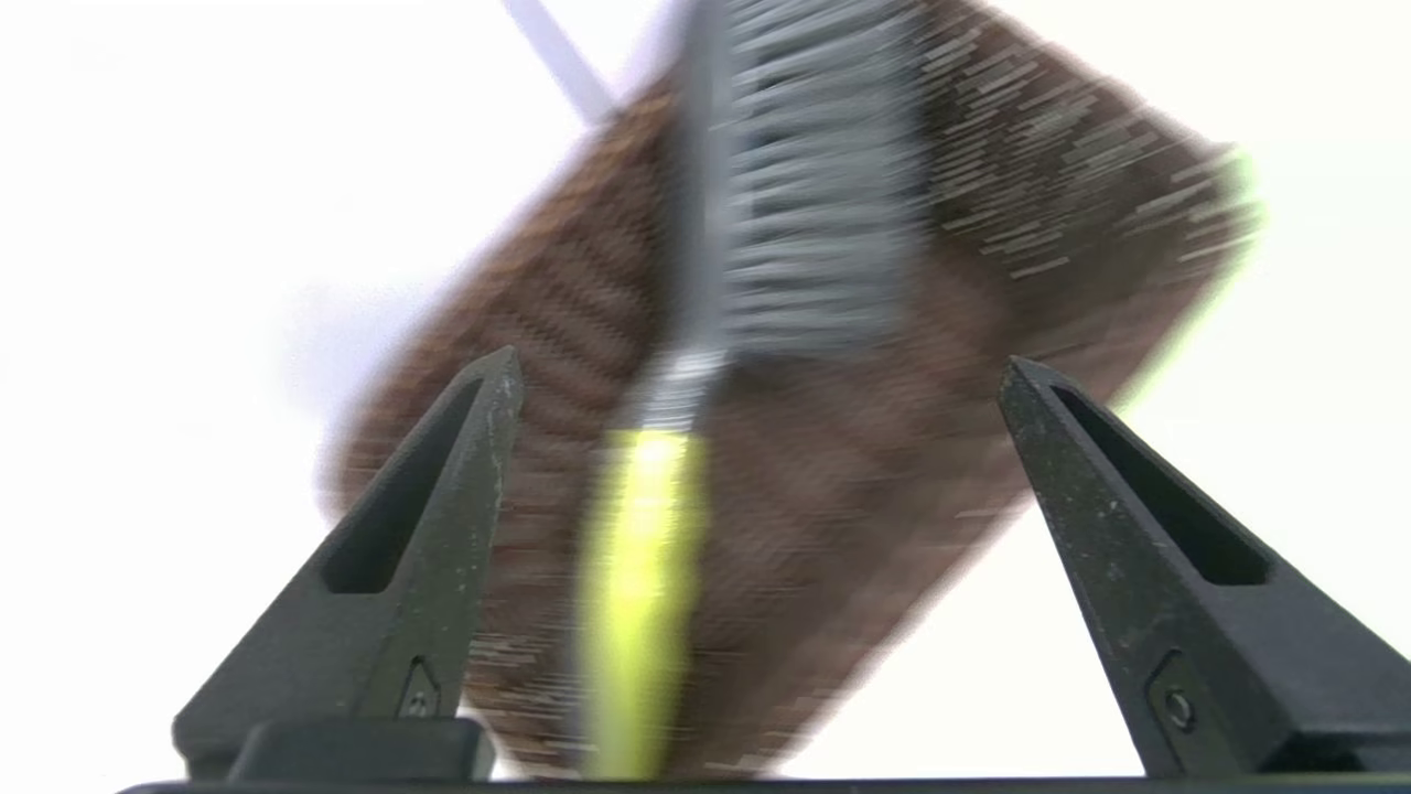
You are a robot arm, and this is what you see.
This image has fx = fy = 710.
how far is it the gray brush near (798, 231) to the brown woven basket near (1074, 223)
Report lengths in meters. 0.110 m
